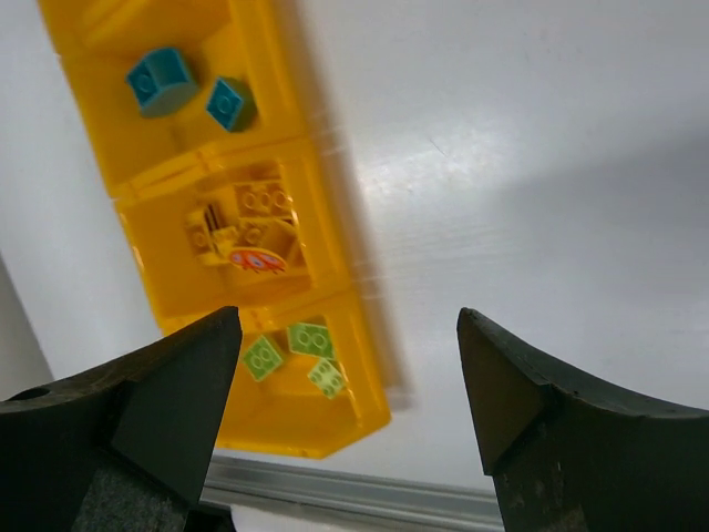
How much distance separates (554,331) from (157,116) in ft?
1.247

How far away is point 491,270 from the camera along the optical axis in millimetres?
312

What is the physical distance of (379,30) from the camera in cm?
30.0

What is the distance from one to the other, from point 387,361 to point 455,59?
0.242 meters

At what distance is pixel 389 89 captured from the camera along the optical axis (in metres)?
0.309

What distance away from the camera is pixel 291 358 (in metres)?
0.421

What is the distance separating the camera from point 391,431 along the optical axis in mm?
399

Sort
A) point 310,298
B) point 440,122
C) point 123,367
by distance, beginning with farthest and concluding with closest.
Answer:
point 310,298, point 440,122, point 123,367

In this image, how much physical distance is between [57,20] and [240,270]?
9.81 inches

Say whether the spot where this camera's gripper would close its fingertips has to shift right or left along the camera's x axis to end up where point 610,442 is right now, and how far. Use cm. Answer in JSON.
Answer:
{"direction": "right", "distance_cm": 3.9}

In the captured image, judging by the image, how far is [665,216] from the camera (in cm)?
25.4

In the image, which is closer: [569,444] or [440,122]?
[569,444]

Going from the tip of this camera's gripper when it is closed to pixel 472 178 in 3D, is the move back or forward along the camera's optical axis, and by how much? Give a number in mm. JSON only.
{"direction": "forward", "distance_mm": 151}

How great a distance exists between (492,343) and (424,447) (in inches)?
12.28

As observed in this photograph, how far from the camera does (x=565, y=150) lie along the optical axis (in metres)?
0.268

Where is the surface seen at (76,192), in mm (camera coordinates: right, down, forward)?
(-349, -86, 523)

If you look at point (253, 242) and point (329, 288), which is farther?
point (253, 242)

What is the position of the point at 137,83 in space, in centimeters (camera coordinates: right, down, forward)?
(-19.1, -15.2, 36.4)

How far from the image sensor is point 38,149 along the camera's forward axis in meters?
0.536

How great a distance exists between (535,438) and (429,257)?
25.3 centimetres

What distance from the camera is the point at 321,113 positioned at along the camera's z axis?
339mm

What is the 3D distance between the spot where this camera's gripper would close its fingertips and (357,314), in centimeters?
19.6

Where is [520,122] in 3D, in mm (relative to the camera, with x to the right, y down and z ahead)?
(99, -89, 275)

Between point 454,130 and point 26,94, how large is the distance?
52.8 cm

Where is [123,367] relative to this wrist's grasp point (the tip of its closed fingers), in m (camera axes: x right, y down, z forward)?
(-0.045, 0.003, -0.058)

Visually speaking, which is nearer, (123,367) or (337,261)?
(123,367)

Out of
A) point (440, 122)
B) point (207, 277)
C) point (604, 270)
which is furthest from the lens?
point (207, 277)
